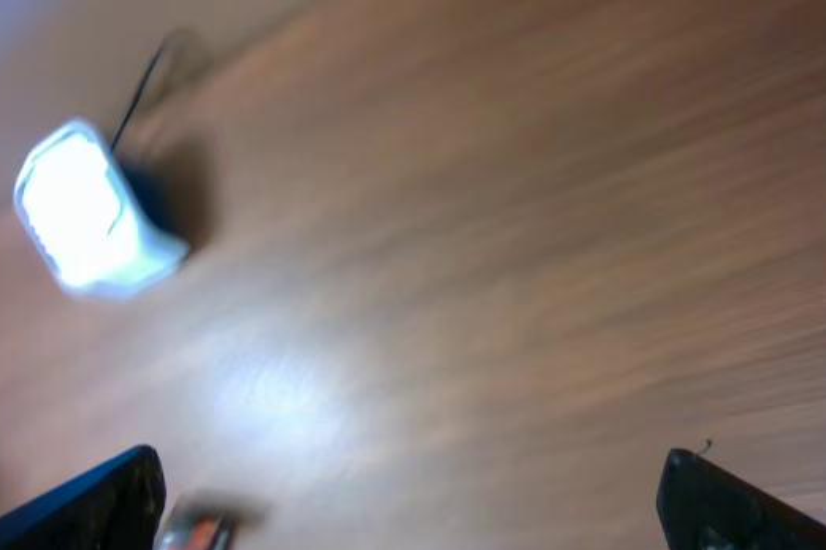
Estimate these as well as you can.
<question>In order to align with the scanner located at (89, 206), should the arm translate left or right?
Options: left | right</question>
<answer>left</answer>
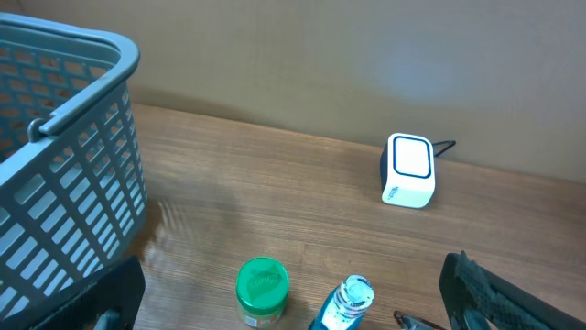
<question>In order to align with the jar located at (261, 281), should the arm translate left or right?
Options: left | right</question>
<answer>left</answer>
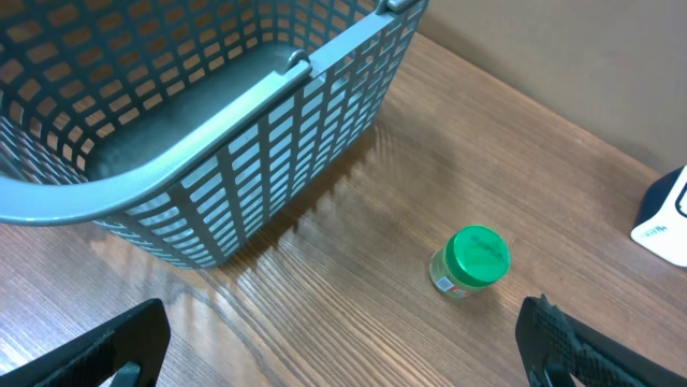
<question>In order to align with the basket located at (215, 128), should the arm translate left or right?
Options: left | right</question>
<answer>left</answer>
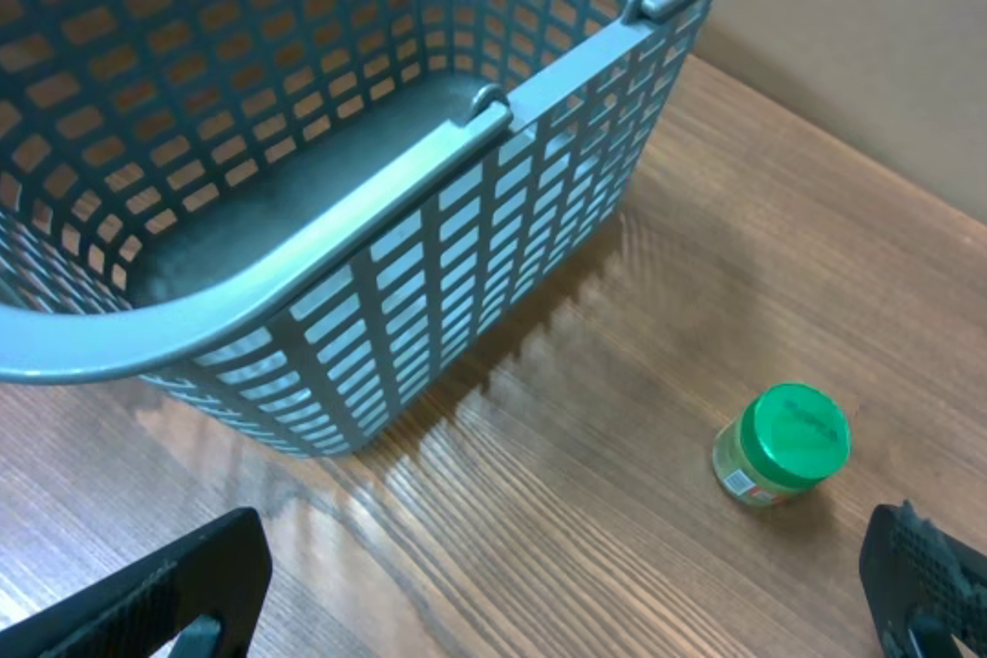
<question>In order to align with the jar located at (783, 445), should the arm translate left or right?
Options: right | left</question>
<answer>right</answer>
